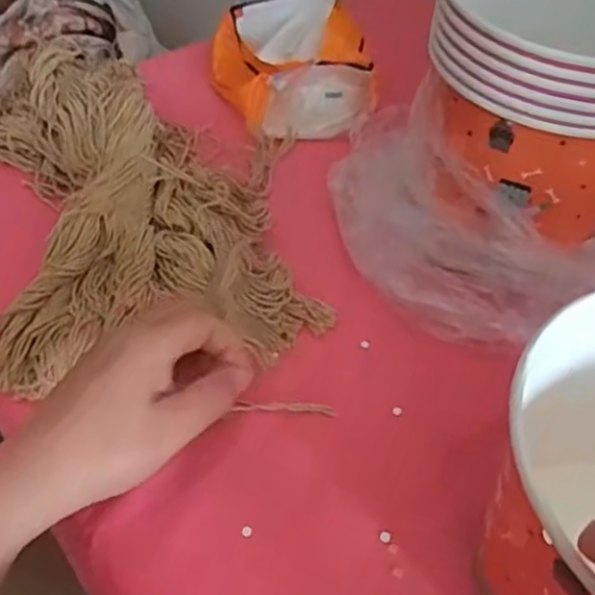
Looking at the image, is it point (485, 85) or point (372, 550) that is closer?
point (372, 550)

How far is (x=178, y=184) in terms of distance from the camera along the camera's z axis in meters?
0.470

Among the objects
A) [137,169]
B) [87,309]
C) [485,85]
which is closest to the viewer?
[485,85]

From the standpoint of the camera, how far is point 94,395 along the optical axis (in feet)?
0.946

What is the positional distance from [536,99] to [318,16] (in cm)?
25.4

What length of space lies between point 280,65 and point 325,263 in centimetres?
20.1

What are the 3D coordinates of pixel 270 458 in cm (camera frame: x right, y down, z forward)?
(-1.5, 8.9, 36.8)

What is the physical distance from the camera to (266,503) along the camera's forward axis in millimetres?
353

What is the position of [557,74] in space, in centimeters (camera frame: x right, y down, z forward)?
(13.7, -11.7, 35.7)

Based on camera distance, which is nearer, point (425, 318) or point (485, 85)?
point (485, 85)

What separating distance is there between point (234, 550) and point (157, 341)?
0.386 ft

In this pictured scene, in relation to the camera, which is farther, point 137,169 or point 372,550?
point 137,169

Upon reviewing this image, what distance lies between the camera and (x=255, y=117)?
1.860 feet

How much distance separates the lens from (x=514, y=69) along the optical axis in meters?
0.360

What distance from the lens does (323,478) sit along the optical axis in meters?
0.363

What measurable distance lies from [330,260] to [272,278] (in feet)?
0.188

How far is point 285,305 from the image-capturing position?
42.9 centimetres

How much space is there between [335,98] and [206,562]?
39.5 centimetres

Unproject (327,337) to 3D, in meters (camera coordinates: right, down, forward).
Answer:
(0.019, 0.026, 0.426)

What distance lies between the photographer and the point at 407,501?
0.356 metres

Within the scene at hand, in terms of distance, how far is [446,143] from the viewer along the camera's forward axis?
1.377ft

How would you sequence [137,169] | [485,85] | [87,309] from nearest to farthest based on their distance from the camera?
[485,85] → [87,309] → [137,169]

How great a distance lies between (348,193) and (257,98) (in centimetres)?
14.0
